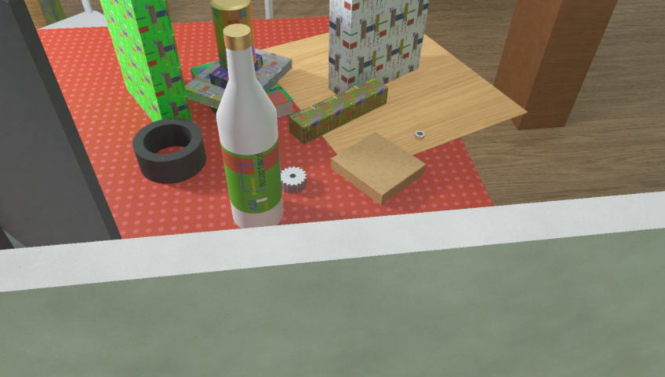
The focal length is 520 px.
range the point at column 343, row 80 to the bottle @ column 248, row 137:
382 millimetres
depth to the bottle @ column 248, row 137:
644 millimetres
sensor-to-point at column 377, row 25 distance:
930 millimetres
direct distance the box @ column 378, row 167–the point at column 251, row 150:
251 millimetres
